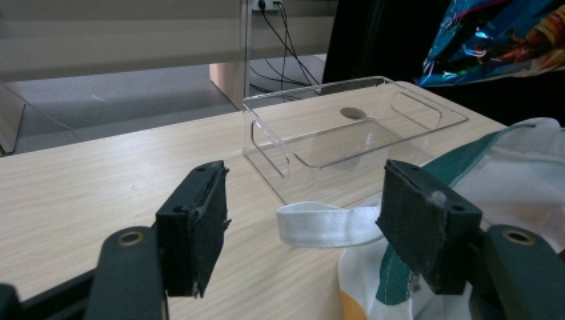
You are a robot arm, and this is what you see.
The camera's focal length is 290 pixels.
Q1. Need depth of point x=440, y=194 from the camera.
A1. Point x=440, y=194 sits 0.079 m from the camera.

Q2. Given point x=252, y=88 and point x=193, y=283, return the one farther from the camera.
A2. When point x=252, y=88 and point x=193, y=283 are compared by camera distance, the farther is point x=252, y=88.

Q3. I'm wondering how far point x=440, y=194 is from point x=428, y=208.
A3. distance from point x=428, y=208 to point x=440, y=194 is roughly 0.006 m

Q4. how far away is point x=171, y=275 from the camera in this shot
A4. Looking through the camera, point x=171, y=275 is about 0.070 m away.

